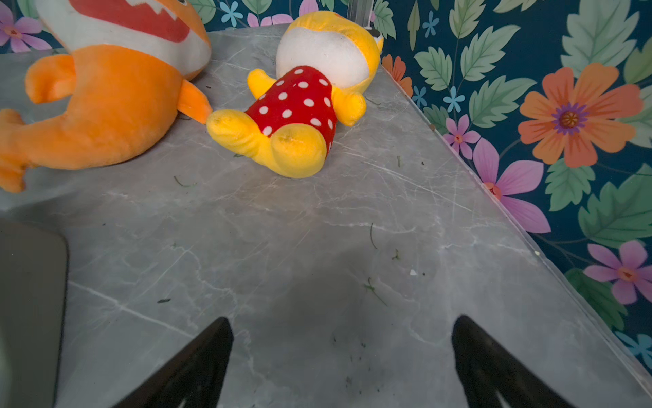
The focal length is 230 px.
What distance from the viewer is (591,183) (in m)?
0.21

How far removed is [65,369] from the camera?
13.9 cm

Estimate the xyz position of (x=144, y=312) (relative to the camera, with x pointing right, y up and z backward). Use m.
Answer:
(-0.132, -0.073, -0.158)

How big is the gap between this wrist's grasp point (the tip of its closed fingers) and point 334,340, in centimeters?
7.7

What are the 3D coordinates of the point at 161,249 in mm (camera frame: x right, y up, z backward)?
(-136, -37, -179)

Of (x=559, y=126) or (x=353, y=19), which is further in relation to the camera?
(x=353, y=19)

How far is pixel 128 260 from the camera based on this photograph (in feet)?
0.56

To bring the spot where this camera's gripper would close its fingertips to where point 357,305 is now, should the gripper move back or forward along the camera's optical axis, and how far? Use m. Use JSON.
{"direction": "forward", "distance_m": 0.078}

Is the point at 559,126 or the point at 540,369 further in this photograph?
the point at 559,126

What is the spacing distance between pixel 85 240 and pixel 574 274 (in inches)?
18.07

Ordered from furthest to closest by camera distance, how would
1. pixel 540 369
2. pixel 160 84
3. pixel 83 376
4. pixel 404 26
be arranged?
pixel 404 26 → pixel 160 84 → pixel 540 369 → pixel 83 376

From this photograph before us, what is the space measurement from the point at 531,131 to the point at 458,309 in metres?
0.20

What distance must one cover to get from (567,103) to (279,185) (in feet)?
0.92

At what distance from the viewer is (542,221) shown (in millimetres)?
260

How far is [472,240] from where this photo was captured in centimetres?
20.9

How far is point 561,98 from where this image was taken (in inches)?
8.46

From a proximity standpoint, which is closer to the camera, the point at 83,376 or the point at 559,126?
the point at 83,376

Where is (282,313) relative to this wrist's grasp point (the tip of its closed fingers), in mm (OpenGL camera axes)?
(-39, -27, -70)

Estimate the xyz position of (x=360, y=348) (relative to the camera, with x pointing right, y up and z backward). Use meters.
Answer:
(0.018, -0.097, -0.159)

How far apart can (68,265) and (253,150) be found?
0.504 feet

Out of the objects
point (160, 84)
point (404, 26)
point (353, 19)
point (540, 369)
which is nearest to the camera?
point (540, 369)

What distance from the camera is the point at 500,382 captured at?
0.219 ft

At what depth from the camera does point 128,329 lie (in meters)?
0.15

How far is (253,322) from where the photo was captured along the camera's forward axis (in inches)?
6.33

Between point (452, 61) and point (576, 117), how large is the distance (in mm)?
151

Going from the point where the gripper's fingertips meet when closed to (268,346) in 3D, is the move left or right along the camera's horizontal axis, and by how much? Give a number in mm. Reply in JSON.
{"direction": "left", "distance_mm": 46}

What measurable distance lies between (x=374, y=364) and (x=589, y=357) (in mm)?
165
